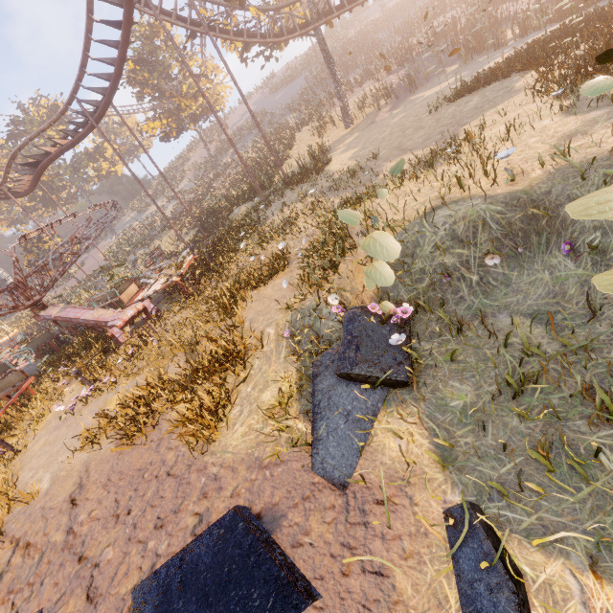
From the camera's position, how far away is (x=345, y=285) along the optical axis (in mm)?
5160

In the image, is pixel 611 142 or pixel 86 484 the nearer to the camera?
pixel 611 142

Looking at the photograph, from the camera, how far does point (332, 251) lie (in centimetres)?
594

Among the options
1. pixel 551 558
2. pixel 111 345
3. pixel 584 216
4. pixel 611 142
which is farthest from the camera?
pixel 111 345

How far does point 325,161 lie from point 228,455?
14.9 metres

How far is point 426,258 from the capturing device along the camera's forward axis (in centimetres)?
452

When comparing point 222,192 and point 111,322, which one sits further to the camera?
point 222,192

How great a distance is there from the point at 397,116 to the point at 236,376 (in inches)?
710

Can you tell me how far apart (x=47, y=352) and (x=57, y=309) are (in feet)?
24.9

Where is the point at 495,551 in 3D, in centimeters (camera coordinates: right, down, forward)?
(127, 165, 206)

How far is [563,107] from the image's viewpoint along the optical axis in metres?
5.48

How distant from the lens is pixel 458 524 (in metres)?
2.31

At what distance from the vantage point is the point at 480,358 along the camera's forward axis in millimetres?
3412

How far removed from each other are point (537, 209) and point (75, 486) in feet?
25.6

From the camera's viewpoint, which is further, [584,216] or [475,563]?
[475,563]

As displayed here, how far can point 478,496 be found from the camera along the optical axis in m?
2.43

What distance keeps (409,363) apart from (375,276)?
3.72 ft

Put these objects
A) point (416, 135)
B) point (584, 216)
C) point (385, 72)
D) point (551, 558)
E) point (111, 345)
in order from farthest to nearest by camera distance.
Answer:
1. point (385, 72)
2. point (416, 135)
3. point (111, 345)
4. point (551, 558)
5. point (584, 216)

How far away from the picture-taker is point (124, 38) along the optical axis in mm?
14203

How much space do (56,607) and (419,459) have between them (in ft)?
14.9

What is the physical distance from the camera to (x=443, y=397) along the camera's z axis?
3260 millimetres

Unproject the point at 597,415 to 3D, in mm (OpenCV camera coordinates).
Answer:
(2340, 875, 2467)

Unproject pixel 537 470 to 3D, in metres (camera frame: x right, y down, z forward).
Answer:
(1.79, 1.27, 2.37)
